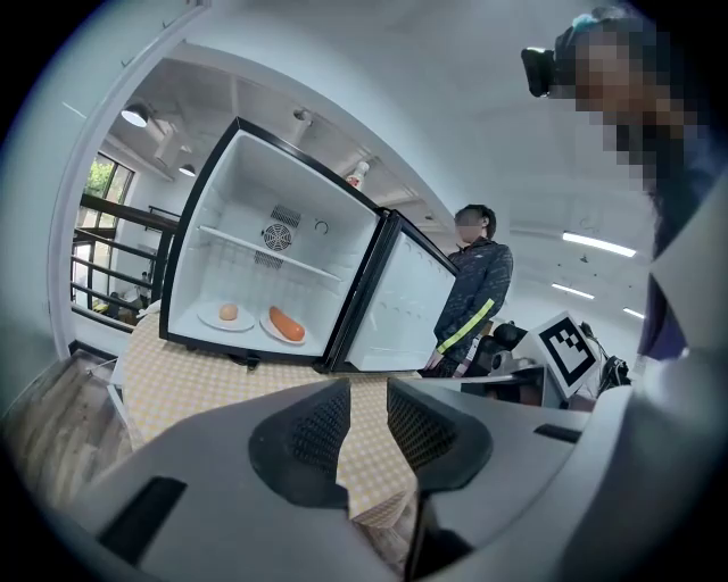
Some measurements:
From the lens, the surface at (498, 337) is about 113.3 centimetres away.
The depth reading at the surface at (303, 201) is 46.2 centimetres.
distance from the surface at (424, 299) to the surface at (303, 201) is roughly 50.1 centimetres
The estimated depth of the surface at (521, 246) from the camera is 330.1 centimetres.
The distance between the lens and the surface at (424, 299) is 56.9 centimetres.
